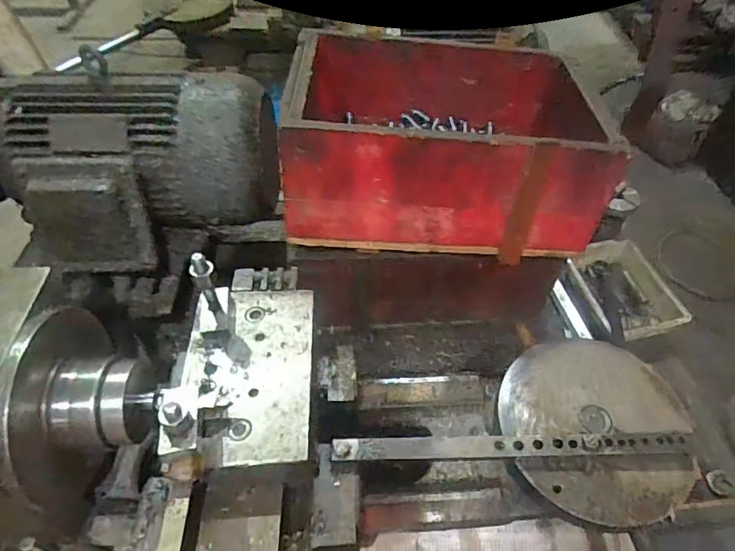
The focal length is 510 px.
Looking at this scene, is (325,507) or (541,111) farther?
(541,111)

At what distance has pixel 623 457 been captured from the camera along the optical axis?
1.511ft

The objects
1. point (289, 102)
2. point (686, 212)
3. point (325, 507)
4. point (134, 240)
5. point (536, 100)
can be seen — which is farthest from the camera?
point (686, 212)

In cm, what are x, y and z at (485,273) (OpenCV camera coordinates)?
(15.2, -0.2, 65.3)

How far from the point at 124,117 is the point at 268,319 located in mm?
291

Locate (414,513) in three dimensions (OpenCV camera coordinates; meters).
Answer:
(0.043, 0.214, 0.460)

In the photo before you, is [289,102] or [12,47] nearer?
[289,102]

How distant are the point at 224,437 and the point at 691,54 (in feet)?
6.869

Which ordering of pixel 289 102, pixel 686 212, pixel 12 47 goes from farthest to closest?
pixel 686 212
pixel 12 47
pixel 289 102

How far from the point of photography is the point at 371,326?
0.722m

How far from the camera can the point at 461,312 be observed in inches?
28.49

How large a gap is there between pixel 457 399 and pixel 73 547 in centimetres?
36.2

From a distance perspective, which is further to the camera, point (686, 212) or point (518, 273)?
point (686, 212)

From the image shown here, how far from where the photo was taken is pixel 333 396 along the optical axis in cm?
51.1

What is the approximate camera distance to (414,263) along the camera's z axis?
63.3 centimetres

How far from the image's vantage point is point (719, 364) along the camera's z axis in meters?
1.469

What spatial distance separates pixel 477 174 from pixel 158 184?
1.216 feet

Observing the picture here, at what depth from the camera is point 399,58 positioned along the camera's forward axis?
65.9 centimetres

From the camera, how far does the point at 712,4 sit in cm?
166.3

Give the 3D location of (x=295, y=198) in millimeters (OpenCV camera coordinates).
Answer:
(-73, -81, 542)

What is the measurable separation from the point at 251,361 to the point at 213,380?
0.035 metres

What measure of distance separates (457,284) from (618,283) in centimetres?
29.5

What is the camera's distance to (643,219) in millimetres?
1823
